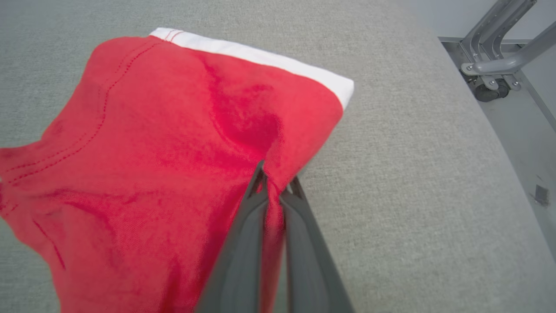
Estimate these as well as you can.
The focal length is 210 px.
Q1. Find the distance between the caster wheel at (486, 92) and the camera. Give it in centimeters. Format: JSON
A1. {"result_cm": 58.4}

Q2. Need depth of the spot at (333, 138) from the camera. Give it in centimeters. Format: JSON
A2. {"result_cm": 16.0}

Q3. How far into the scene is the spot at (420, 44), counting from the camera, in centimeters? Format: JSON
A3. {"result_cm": 22.0}

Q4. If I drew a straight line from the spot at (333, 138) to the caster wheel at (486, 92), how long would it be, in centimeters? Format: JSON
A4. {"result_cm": 72.2}

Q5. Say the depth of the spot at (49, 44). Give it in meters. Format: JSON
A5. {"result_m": 0.188}

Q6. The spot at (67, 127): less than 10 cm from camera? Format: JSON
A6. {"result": false}

